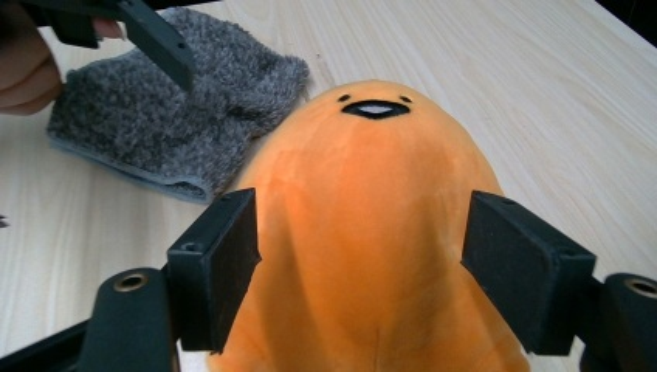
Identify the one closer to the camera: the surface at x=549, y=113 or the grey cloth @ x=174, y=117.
Should be the grey cloth @ x=174, y=117.

